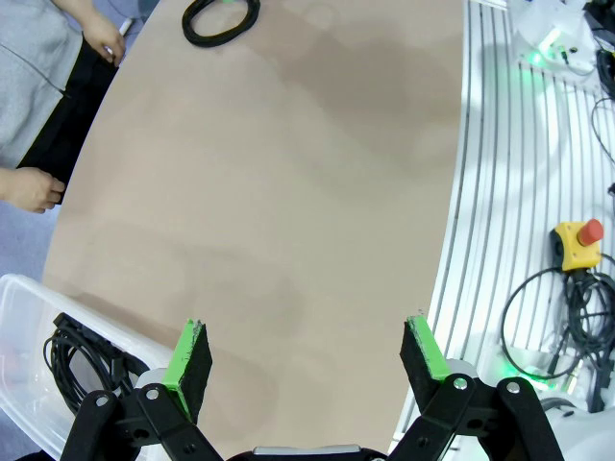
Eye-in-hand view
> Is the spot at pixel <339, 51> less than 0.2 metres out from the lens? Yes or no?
no
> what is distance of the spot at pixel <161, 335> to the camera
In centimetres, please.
about 43.1 centimetres
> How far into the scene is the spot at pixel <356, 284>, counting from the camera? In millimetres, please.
about 413 millimetres
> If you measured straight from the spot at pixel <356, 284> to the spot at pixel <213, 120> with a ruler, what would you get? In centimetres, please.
about 31.1 centimetres
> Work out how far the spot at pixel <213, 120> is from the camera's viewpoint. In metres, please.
about 0.484 metres
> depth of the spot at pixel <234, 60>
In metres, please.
about 0.503 metres
